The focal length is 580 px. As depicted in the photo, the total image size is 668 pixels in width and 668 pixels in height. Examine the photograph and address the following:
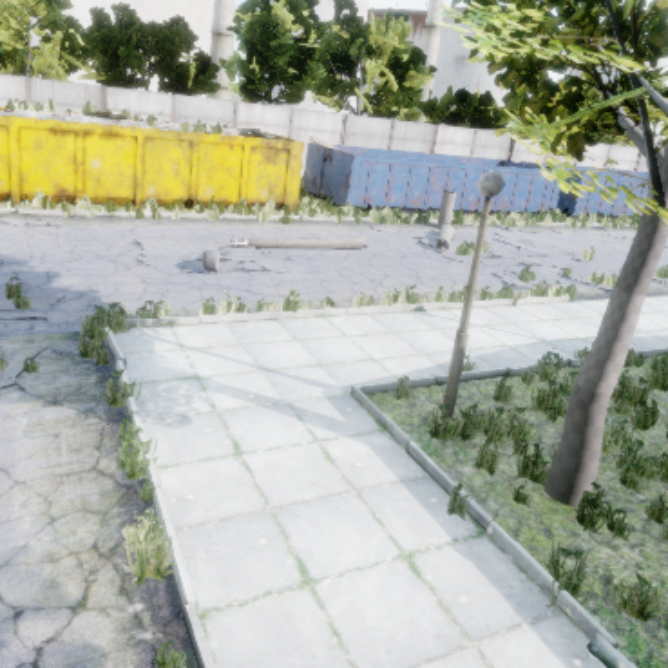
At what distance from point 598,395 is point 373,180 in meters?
18.2

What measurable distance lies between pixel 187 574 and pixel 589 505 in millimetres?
4186

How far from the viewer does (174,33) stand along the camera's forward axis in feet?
92.5

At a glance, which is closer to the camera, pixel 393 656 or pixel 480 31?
pixel 480 31

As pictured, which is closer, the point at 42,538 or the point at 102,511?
the point at 42,538

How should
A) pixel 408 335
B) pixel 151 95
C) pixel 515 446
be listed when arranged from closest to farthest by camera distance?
pixel 515 446 → pixel 408 335 → pixel 151 95

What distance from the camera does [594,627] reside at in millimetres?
5166

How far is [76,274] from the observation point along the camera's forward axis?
39.9 feet

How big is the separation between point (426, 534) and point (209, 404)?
3350mm

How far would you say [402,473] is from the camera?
23.1 feet

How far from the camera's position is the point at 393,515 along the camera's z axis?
20.8 feet

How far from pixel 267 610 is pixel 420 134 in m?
29.7

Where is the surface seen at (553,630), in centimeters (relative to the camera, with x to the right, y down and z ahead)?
(185, 246, 525)

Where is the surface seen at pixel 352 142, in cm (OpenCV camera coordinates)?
(94, -1018, 2946)

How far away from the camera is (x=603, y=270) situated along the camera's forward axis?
60.8ft

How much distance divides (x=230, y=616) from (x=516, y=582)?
2635mm

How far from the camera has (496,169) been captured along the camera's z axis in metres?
25.6

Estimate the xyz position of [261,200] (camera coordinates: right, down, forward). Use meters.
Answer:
(-2.70, -5.05, 21.03)

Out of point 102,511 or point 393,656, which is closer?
point 393,656

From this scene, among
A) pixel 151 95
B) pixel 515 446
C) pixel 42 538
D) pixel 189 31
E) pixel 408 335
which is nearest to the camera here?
pixel 42 538

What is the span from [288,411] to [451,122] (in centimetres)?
3231

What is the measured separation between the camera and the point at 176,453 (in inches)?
270

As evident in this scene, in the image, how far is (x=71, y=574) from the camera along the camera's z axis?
513cm
